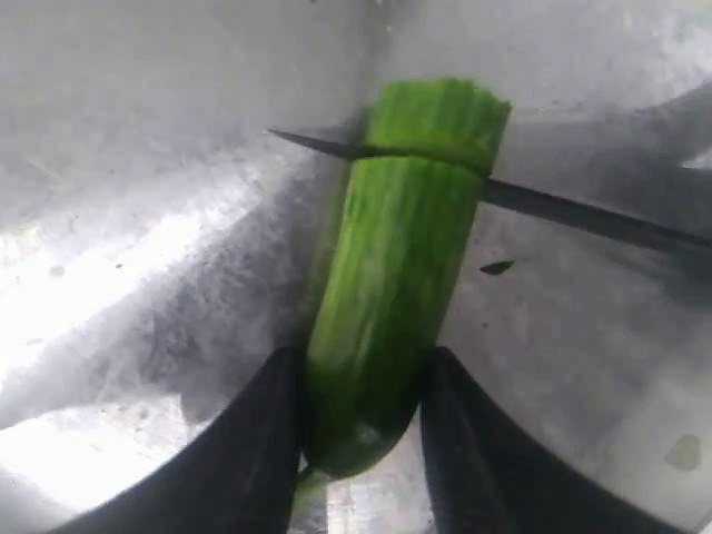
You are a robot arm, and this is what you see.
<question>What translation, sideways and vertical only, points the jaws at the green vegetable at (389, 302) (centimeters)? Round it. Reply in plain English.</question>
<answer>0 centimeters to the right and 3 centimeters up should do it.</answer>
